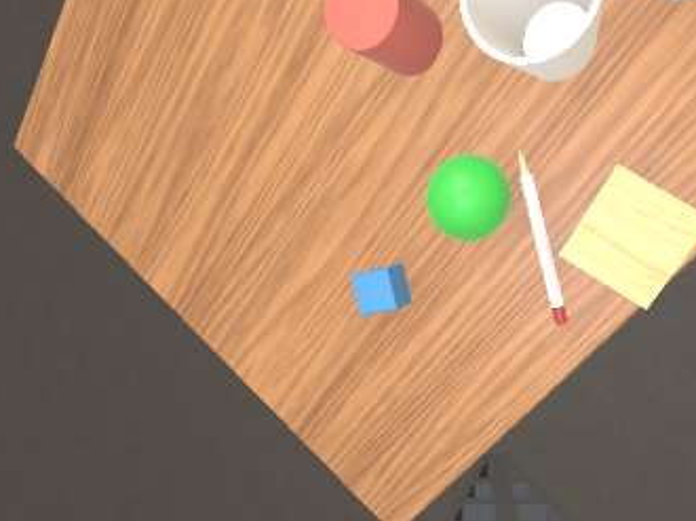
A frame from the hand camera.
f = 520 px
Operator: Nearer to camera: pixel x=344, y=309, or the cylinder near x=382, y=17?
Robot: The cylinder near x=382, y=17, it seems.
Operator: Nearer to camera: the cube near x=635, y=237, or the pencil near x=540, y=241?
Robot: The cube, it seems.
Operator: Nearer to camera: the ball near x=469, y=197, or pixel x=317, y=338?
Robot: The ball near x=469, y=197, it seems.
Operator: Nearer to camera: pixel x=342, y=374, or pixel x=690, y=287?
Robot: Pixel x=342, y=374, it seems.
